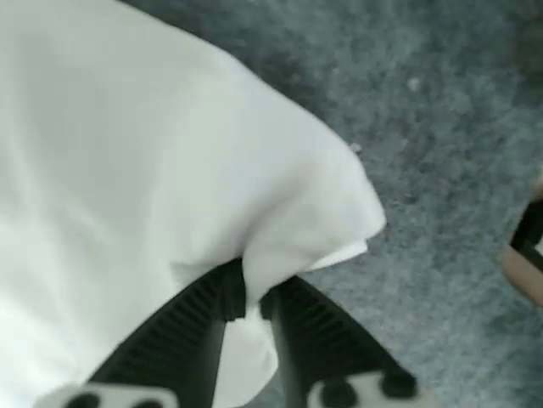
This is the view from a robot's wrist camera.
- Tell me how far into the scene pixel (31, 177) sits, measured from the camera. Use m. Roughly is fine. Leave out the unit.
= 0.14
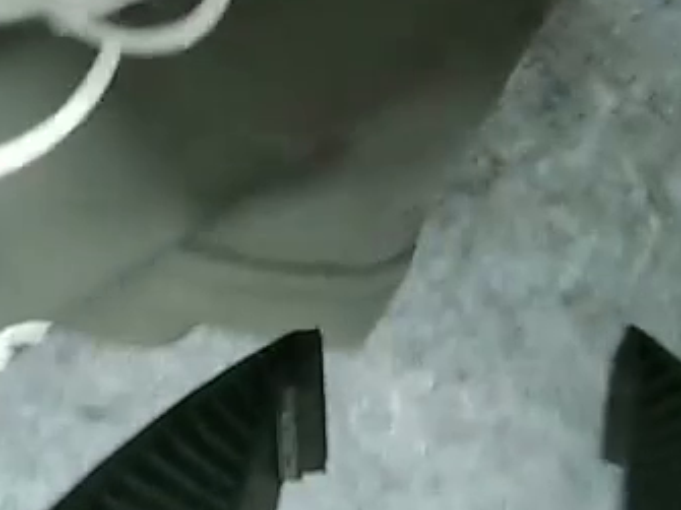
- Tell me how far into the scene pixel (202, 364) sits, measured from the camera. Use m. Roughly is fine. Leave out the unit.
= 0.20
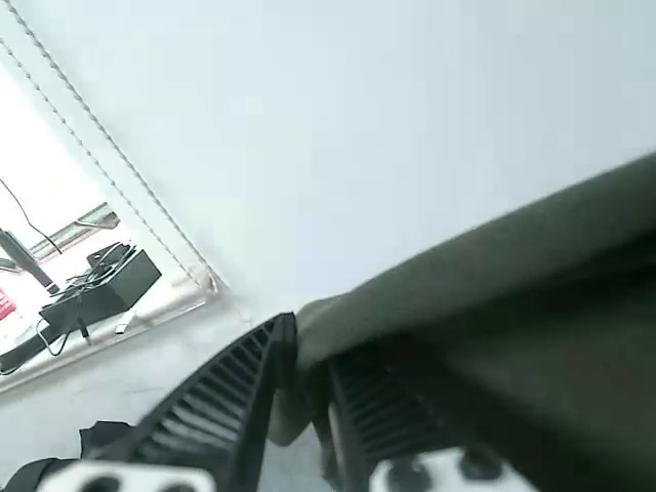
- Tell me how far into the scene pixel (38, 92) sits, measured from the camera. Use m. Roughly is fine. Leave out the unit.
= 0.50
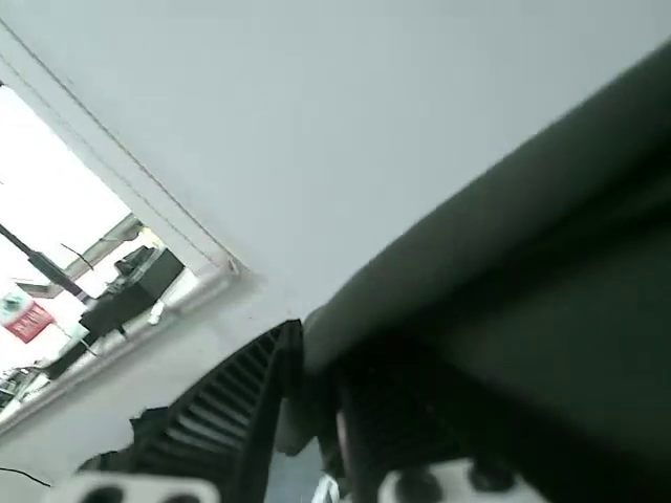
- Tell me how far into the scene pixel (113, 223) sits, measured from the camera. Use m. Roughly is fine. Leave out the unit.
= 1.14
